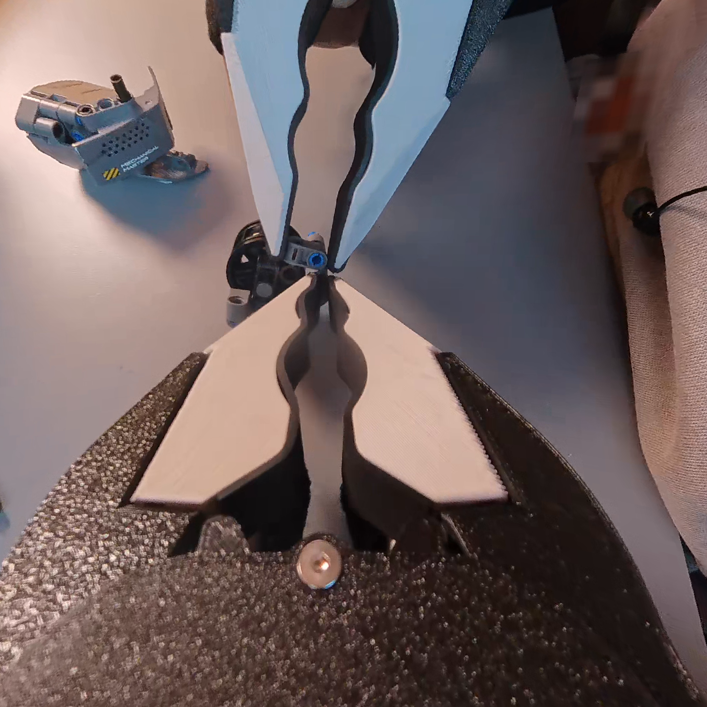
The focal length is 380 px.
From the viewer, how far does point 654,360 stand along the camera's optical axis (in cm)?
17.3

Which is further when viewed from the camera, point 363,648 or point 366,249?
point 366,249

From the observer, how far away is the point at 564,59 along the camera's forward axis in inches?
9.46

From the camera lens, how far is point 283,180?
0.371 feet

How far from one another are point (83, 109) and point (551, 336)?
0.23m

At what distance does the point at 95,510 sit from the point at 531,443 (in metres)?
0.08

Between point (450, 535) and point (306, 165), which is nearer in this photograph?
point (450, 535)

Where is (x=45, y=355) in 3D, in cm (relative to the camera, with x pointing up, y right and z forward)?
(0.0, -13.4, 16.0)

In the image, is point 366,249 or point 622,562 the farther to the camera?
point 366,249

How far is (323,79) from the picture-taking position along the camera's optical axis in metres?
0.21

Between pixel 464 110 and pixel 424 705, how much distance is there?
0.842ft

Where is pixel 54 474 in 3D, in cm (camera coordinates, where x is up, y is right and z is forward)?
(-4.7, -11.9, 15.1)

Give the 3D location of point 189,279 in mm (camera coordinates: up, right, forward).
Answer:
(37, -78, 176)

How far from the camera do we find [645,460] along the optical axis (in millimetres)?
182

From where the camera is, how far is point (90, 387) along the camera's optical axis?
160 millimetres

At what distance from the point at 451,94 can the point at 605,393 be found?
14.8cm

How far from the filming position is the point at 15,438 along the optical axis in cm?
15.2

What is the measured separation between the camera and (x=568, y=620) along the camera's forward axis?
0.170 feet

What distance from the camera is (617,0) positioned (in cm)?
23.7

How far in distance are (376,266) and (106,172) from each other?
0.13 meters

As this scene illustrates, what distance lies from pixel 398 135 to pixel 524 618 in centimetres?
11.8
